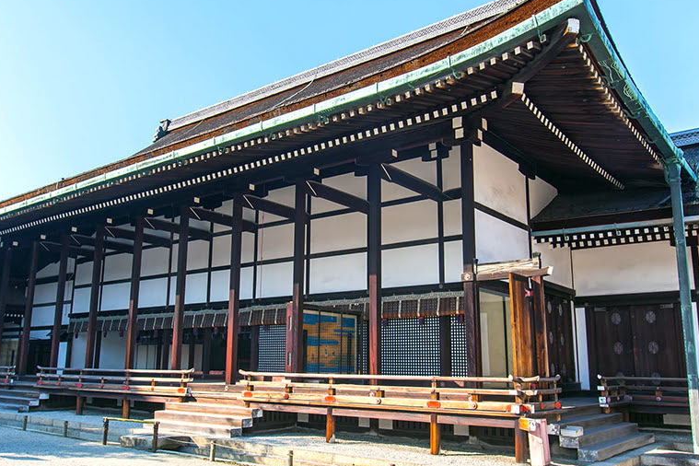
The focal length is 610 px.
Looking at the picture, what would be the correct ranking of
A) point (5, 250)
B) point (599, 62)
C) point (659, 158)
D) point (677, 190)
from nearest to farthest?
point (599, 62) → point (677, 190) → point (659, 158) → point (5, 250)

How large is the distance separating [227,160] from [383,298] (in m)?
4.54

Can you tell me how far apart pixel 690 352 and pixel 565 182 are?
6532 mm

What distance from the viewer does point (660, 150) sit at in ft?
37.4

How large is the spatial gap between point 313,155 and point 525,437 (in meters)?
6.63

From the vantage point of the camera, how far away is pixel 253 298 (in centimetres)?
1625

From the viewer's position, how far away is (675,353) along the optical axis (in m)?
13.3

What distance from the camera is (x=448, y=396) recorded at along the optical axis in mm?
9792

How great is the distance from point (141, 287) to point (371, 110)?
42.1 feet

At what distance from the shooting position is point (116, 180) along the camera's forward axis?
1474cm

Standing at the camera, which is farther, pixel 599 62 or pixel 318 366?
pixel 318 366

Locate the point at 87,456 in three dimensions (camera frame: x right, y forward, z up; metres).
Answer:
(-4.52, 10.34, -3.85)

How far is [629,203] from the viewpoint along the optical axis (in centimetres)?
1356

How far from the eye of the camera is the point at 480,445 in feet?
34.2

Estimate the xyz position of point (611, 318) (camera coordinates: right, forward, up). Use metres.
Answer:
(6.11, 14.37, -1.99)

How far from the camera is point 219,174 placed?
13.6 metres

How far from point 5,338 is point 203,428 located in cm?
1827

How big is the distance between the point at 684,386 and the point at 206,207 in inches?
461

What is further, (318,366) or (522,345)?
(318,366)

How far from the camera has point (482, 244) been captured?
1159 centimetres

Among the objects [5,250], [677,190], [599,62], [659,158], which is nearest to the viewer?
[599,62]

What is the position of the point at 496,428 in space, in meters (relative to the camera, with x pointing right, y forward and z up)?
(2.51, 10.49, -3.35)

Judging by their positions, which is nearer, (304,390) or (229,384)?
(304,390)
